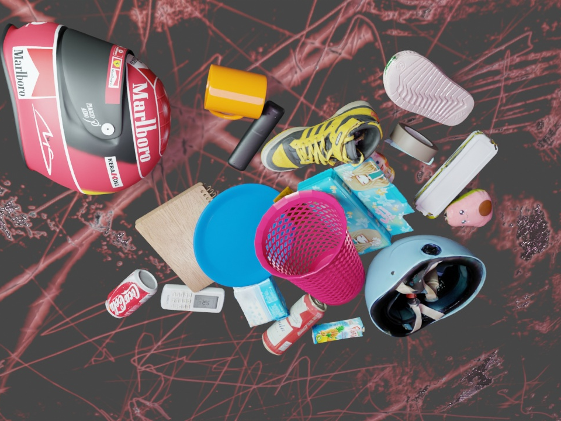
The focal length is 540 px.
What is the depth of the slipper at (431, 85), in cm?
100.3
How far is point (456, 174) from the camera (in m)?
1.113
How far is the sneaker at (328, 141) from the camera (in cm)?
100.0
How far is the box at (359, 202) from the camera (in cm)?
109.7
